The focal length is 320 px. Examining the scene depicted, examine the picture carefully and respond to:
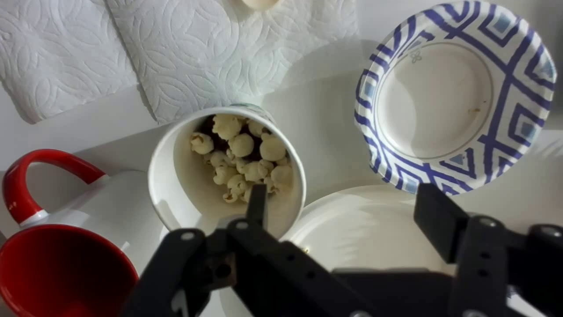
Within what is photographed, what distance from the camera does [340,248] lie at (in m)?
0.32

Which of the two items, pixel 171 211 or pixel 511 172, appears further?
pixel 511 172

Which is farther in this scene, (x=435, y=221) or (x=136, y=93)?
(x=136, y=93)

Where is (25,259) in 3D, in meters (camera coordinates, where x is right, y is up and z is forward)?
(-0.172, -0.065, 0.215)

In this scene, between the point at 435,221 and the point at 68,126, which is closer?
the point at 435,221

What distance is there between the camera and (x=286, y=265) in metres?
0.09

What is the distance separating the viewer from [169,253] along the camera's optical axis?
102mm

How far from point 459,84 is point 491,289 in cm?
23.3

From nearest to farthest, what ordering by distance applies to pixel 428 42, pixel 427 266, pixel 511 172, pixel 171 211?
pixel 171 211 → pixel 428 42 → pixel 511 172 → pixel 427 266

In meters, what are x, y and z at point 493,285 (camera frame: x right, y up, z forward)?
(0.052, -0.031, 0.080)

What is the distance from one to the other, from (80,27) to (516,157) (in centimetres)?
35.6

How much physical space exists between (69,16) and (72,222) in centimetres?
16.1

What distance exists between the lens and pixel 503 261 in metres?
0.09

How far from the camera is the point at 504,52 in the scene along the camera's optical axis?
24.4cm

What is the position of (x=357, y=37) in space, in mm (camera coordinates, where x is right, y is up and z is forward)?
(58, 97, 255)

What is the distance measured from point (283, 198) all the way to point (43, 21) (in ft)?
0.75

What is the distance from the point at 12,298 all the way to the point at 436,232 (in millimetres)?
262

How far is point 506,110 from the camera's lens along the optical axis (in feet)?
0.86

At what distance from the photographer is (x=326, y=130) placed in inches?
11.14

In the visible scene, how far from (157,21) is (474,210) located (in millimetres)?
329

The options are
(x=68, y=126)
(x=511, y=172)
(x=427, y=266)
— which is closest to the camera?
(x=68, y=126)

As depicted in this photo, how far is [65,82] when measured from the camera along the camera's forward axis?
264mm

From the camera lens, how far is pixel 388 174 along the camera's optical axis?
0.26 m
